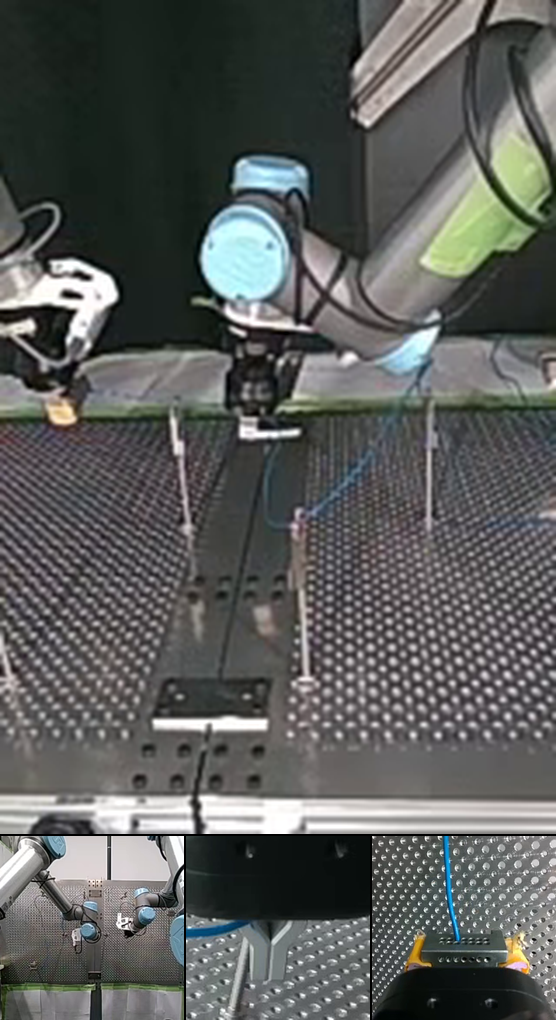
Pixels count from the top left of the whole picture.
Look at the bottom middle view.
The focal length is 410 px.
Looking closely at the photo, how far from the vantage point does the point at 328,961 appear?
36.8 centimetres

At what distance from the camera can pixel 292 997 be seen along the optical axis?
1.042ft

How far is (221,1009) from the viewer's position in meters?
0.290

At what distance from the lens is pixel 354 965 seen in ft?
1.222

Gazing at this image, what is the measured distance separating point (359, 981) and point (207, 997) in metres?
0.135

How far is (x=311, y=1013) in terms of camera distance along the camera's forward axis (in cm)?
30.8

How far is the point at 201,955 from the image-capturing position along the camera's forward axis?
0.333m

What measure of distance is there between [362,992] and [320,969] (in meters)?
0.038

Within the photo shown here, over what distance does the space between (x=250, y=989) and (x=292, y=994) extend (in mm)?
33

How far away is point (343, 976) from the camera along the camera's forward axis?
354 mm

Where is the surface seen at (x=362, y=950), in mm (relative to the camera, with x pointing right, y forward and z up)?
(78, 392, -21)

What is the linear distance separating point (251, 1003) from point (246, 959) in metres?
0.056

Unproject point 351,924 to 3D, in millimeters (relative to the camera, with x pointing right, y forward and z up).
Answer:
(74, 425, 3)

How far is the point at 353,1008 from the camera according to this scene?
0.323 meters

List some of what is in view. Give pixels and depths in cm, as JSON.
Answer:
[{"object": "thin post", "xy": [239, 977], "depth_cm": 26.8}]
